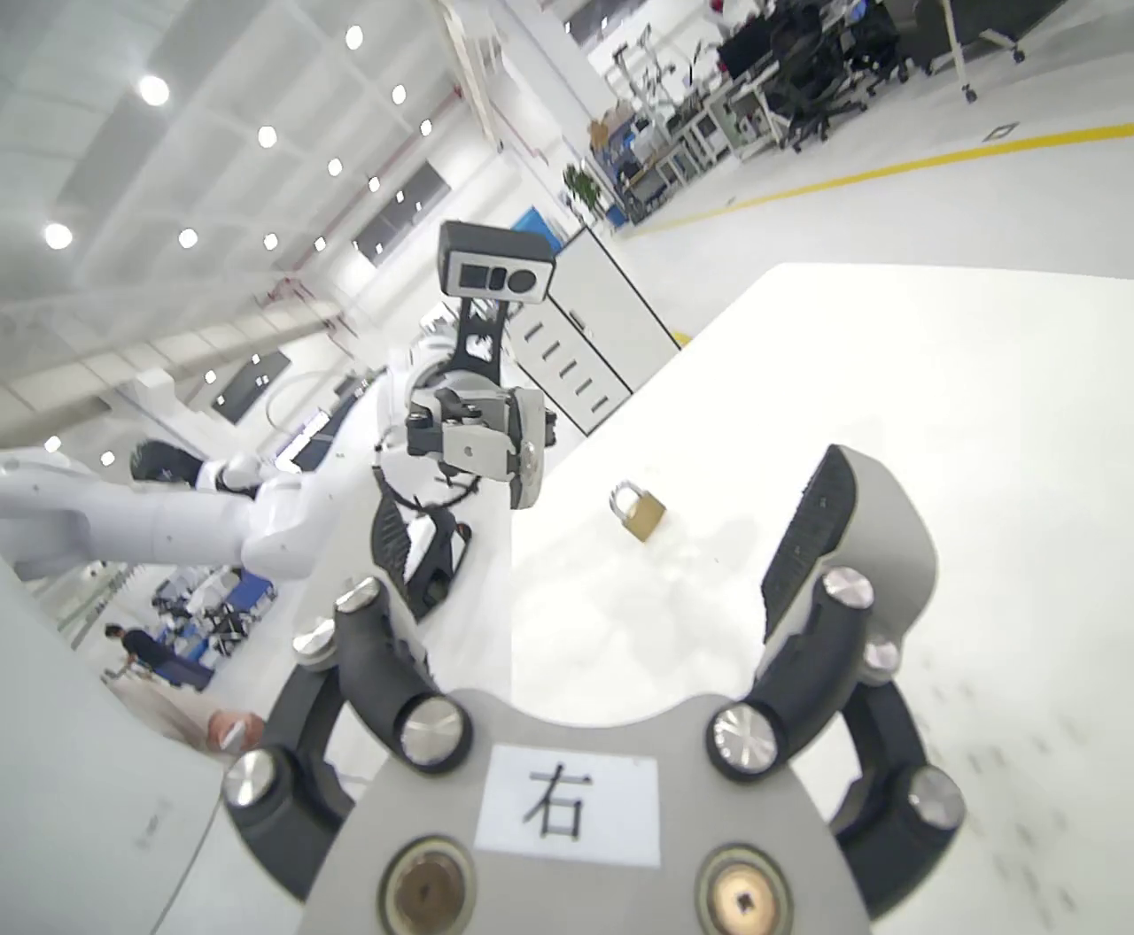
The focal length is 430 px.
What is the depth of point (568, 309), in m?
2.320
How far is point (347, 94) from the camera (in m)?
4.343
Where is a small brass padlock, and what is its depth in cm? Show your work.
Pixel: (639, 512)
Edges: (614, 486), (656, 528)
Apparent span = √((656 − 614)² + (528 − 486)²) = 59 px
True span ≈ 6.0 cm
Depth = focal length × true span ÷ apparent span = 430 × 6.0 ÷ 59 = 43.7 cm
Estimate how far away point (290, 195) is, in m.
4.794
